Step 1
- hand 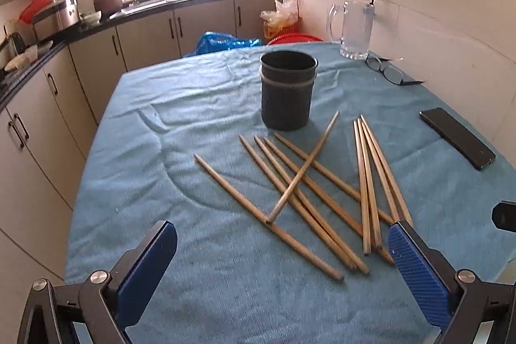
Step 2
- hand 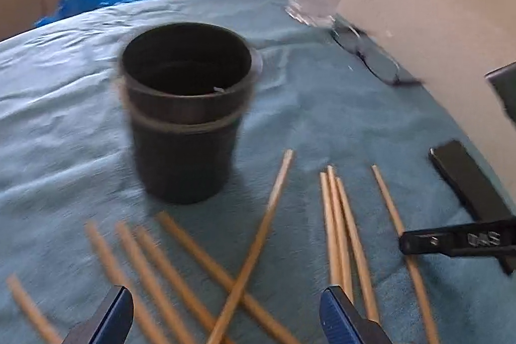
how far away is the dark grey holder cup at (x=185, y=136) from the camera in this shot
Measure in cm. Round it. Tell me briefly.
Maybe 16 cm.
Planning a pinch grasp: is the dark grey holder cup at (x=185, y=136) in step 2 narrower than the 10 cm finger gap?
Yes.
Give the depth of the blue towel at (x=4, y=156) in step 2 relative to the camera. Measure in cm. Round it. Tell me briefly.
Its depth is about 22 cm.
